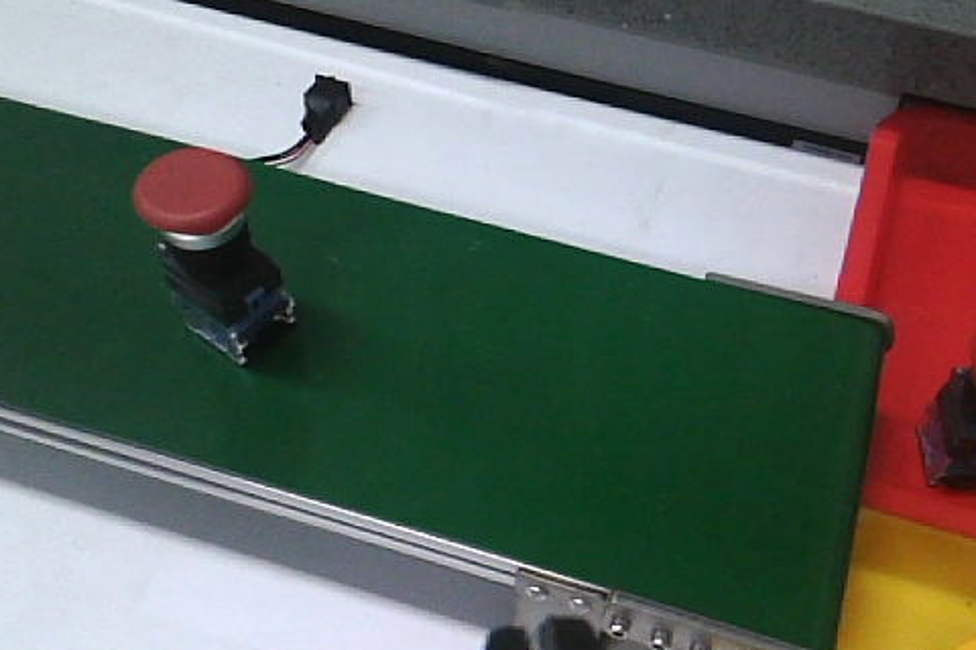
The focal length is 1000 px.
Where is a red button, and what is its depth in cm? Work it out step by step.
Position in the image: (196, 189)
Edge pixels: (133, 191), (251, 191)
Span in the image = 251 - 133 = 118 px
Physical span: about 3.8 cm
Depth = focal length * physical span / span in the image = 1000 * 3.8 / 118 = 32.2 cm
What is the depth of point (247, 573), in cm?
41.6
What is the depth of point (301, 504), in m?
0.36
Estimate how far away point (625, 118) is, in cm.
57.1
